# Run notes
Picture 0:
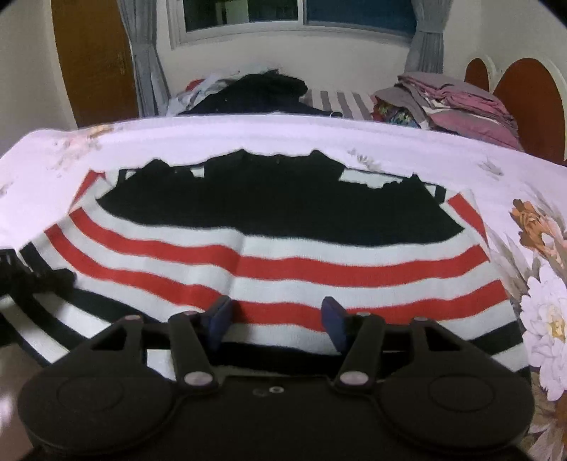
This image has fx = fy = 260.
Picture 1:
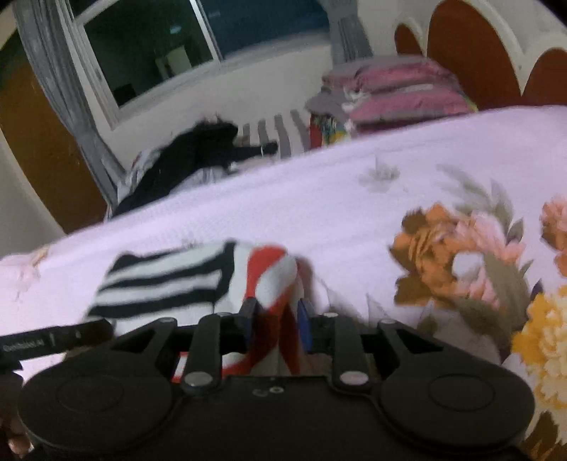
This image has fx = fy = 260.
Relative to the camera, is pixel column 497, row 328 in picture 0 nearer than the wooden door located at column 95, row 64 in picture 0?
Yes.
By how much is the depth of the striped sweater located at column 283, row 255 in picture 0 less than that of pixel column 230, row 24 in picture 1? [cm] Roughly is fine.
105
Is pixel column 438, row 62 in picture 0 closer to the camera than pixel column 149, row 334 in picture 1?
No.
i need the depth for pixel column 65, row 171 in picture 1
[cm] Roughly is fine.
164
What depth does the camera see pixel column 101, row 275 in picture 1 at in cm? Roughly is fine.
33
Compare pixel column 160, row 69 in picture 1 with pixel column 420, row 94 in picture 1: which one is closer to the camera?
pixel column 420, row 94 in picture 1
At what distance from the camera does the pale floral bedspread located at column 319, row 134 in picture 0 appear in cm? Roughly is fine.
36
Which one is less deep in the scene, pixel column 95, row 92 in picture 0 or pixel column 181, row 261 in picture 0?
pixel column 181, row 261 in picture 0
